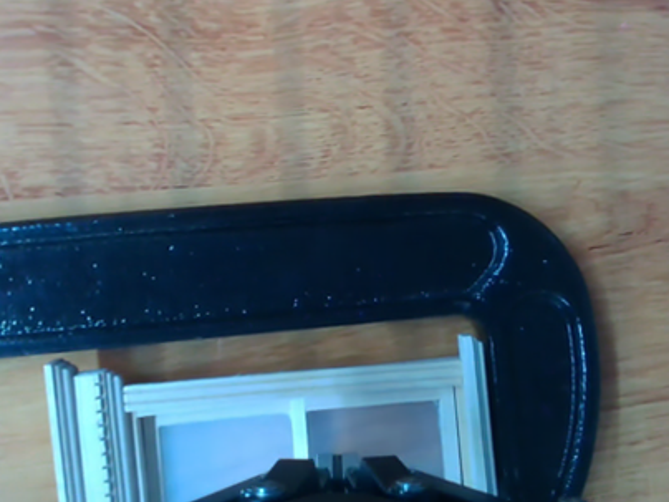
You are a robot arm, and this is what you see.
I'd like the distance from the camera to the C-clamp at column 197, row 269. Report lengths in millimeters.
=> 265 millimeters
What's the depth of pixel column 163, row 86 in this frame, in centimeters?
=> 27.5 centimeters
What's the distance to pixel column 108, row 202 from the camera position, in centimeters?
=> 27.3 centimeters
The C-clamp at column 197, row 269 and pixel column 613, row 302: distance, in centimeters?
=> 15.7 centimeters
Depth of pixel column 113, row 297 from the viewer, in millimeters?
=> 263 millimeters
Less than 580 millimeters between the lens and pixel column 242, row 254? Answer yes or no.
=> Yes
